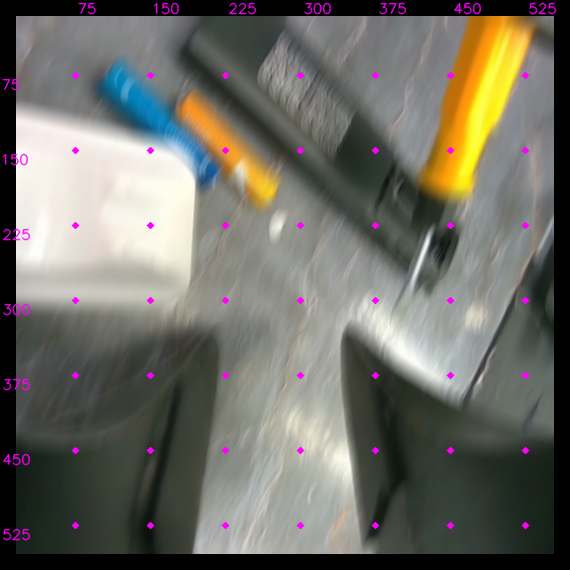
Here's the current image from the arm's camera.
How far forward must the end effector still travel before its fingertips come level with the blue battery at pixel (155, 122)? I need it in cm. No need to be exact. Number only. 4
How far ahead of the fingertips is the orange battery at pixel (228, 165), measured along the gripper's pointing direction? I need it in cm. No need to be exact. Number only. 5
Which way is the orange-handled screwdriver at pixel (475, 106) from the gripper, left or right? right
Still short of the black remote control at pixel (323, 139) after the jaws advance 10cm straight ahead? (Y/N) N.
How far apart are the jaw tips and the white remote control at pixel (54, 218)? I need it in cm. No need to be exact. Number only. 8
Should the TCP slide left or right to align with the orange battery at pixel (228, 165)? left
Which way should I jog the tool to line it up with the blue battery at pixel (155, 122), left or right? left
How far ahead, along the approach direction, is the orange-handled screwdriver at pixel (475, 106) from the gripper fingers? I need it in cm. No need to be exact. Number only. 4
